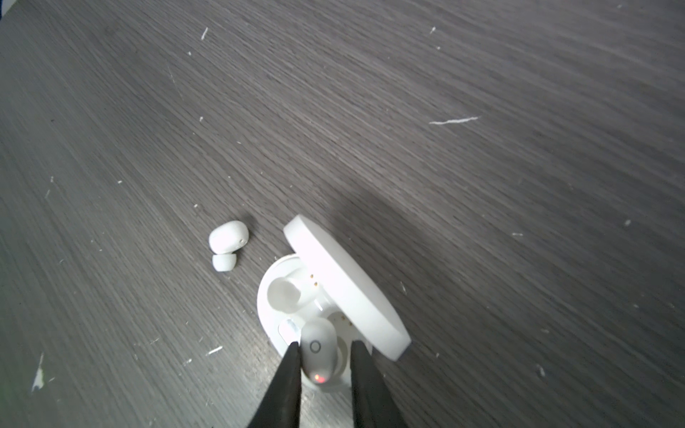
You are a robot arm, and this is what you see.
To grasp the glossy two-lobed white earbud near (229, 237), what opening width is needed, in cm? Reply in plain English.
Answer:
The real width of the glossy two-lobed white earbud near (229, 237) is roughly 1.6 cm.
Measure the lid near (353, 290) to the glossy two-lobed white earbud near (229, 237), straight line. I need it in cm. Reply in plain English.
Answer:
Measured point to point, the lid near (353, 290) and the glossy two-lobed white earbud near (229, 237) are 8.5 cm apart.
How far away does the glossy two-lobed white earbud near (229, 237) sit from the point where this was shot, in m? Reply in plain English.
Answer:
From where the picture was taken, the glossy two-lobed white earbud near (229, 237) is about 0.130 m away.
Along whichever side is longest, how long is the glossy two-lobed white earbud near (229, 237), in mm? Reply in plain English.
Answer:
The span of the glossy two-lobed white earbud near (229, 237) along its longest direction is 27 mm.
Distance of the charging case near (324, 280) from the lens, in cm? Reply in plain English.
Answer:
The charging case near (324, 280) sits 7.4 cm from the camera.
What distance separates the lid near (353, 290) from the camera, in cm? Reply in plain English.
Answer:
Measured from the camera, the lid near (353, 290) is 7.1 cm away.
